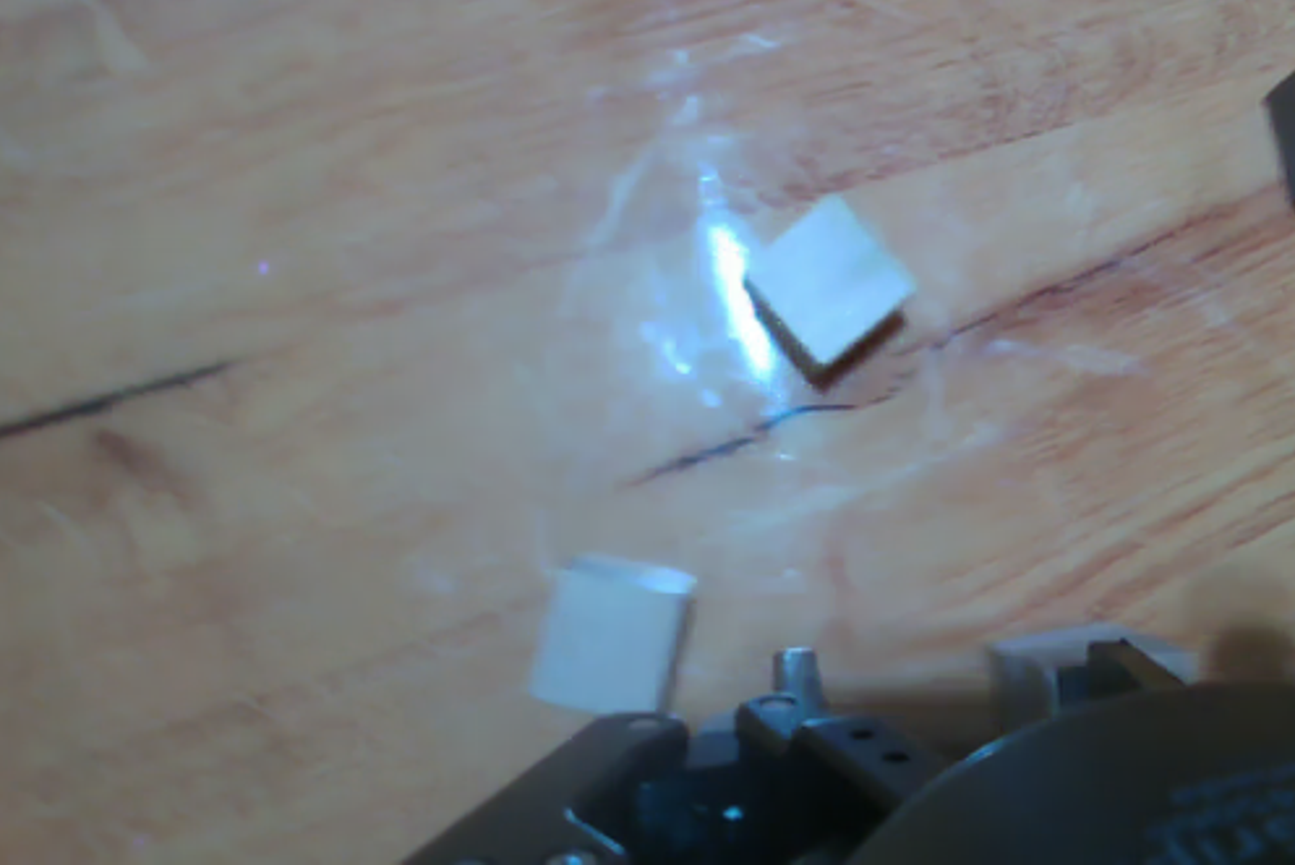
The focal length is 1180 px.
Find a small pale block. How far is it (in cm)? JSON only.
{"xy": [601, 672], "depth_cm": 26.6}
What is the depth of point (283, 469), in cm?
30.0
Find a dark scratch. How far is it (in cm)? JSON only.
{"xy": [103, 403], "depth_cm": 30.1}
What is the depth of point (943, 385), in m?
0.30
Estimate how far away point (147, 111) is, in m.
0.31
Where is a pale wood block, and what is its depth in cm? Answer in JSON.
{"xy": [828, 280], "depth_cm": 27.4}
